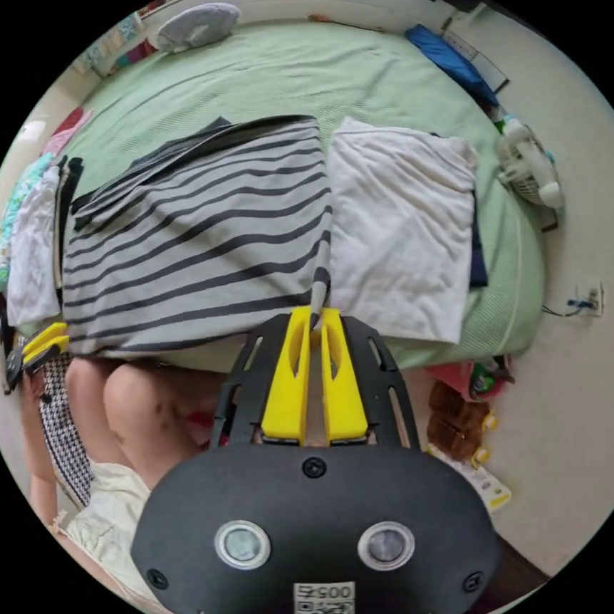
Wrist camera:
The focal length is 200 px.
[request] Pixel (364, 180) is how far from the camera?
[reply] about 23.0 cm
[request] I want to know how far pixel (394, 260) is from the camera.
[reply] about 23.7 cm
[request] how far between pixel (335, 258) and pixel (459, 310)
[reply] about 20.7 cm
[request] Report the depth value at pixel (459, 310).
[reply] about 25.0 cm
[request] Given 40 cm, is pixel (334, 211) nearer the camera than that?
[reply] yes
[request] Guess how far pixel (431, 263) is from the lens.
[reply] about 24.4 cm
